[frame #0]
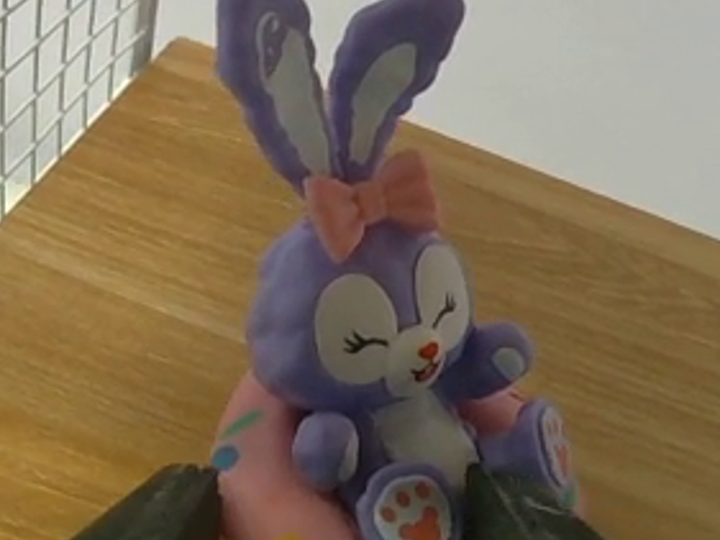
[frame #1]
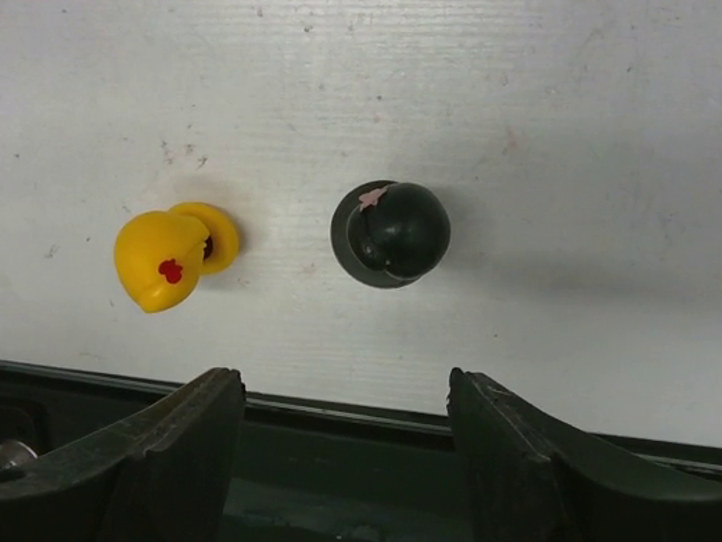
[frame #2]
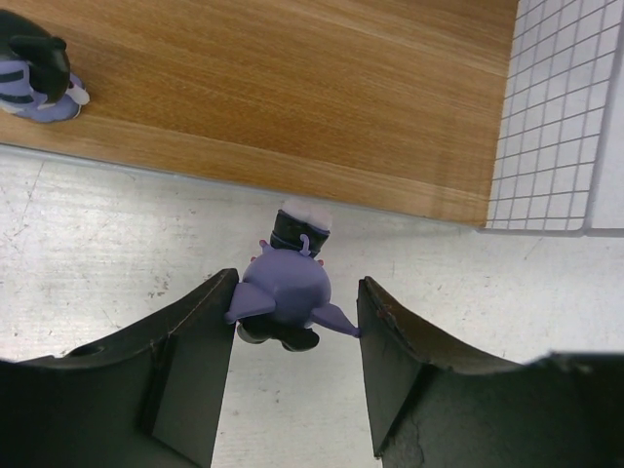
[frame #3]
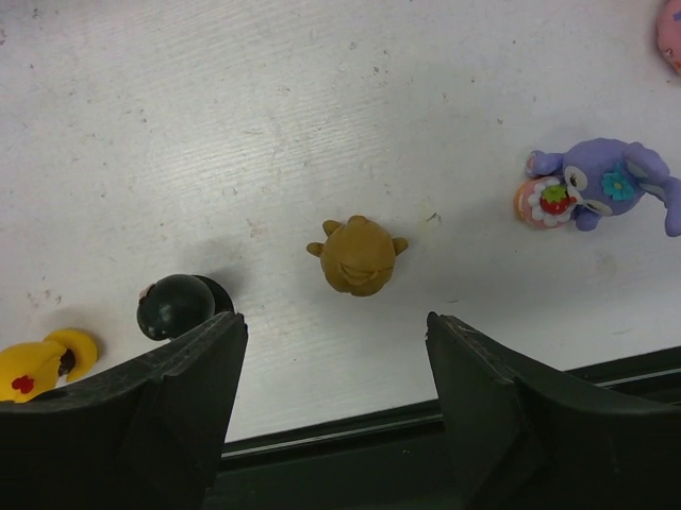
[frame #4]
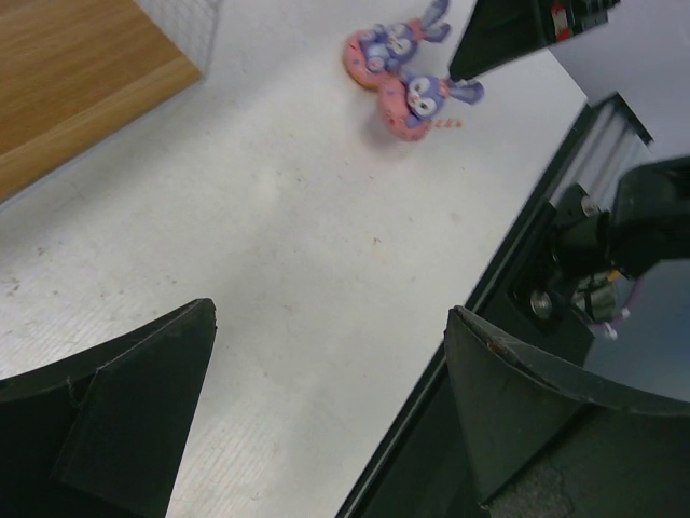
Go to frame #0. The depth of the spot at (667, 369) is 21.5 centimeters.
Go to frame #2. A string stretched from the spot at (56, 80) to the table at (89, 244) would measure 8.4 centimeters.
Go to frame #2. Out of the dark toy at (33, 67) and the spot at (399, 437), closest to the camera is the spot at (399, 437).
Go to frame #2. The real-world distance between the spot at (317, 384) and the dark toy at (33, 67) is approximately 20.0 centimeters.
